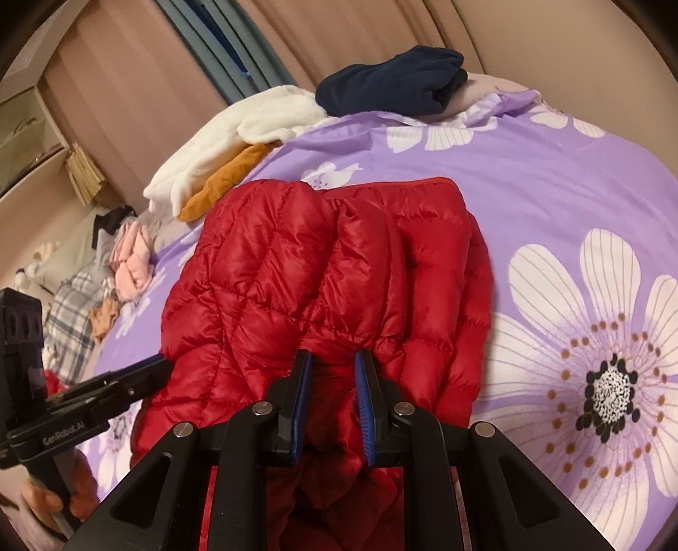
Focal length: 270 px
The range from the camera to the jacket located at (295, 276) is 12.6 cm.
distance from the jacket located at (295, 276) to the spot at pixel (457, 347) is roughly 8.4 cm
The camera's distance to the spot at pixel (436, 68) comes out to 33.7 cm.
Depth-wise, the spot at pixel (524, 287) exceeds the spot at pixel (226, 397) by 2.9 cm.
